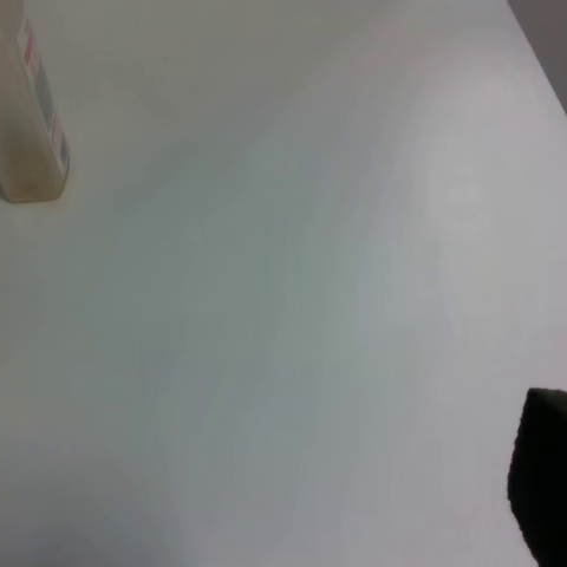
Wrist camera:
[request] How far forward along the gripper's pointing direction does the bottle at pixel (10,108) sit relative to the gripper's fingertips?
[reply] 35.2 cm
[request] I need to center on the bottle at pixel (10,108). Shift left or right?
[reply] left
